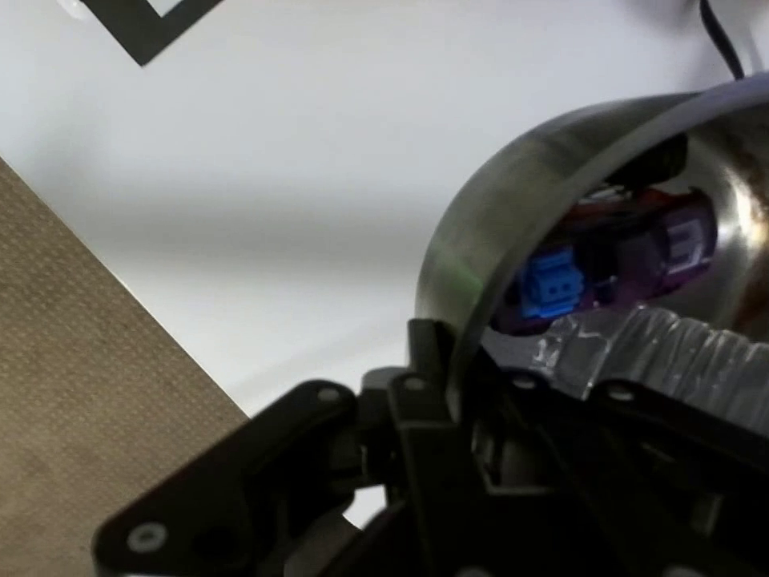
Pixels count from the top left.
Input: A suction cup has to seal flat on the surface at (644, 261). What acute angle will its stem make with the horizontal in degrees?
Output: 76
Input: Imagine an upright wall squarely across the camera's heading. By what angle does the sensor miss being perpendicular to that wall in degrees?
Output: 27
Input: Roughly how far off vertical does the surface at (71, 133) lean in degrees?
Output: 90
